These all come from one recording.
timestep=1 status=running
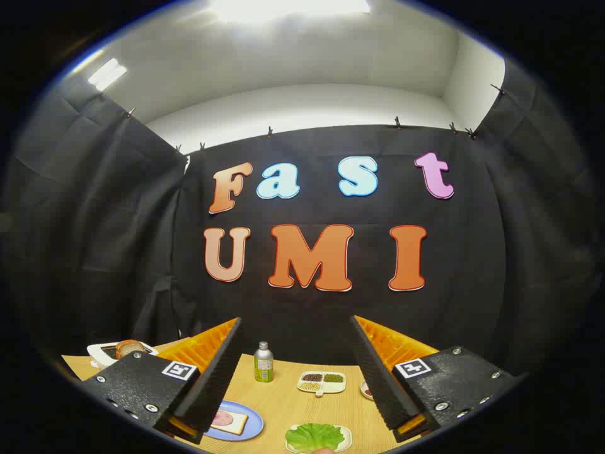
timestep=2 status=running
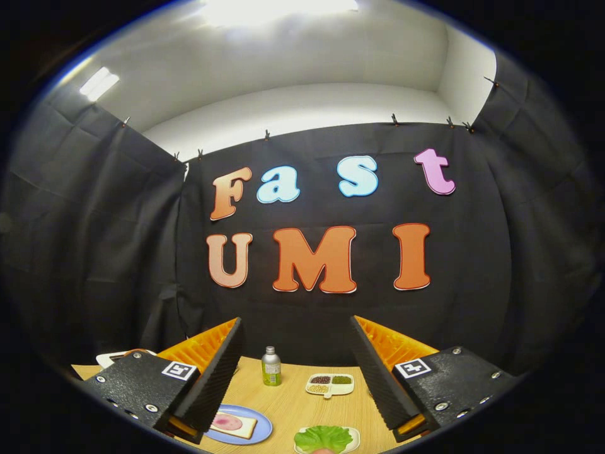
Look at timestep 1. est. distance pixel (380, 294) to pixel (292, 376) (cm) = 51.2
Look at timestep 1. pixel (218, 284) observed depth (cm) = 101.1
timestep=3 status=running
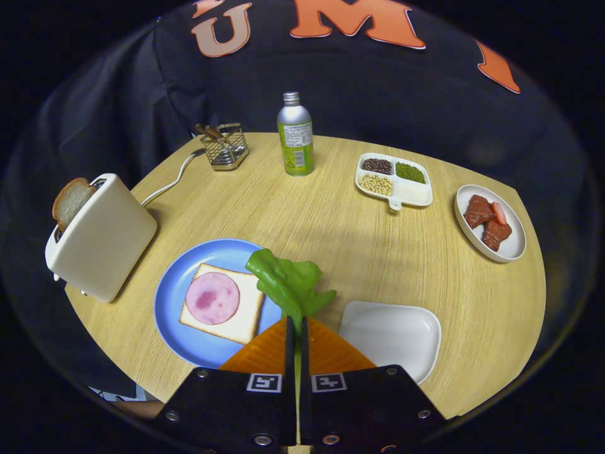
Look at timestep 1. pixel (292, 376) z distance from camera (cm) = 55.6
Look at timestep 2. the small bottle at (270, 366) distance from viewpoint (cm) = 50.6
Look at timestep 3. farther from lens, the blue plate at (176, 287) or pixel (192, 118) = pixel (192, 118)
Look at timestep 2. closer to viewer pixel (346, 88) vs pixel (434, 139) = pixel (434, 139)
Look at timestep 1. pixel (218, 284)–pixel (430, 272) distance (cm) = 104.6
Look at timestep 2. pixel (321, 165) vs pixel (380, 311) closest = pixel (380, 311)
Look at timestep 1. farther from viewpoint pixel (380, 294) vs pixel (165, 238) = pixel (165, 238)
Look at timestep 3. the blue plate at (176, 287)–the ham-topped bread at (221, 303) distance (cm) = 9.3
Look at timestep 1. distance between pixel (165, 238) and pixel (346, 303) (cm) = 115.5
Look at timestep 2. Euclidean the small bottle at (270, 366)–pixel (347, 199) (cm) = 84.3
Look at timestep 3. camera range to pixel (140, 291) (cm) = 26.5
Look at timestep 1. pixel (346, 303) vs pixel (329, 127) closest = pixel (346, 303)
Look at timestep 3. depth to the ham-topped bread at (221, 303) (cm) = 22.4
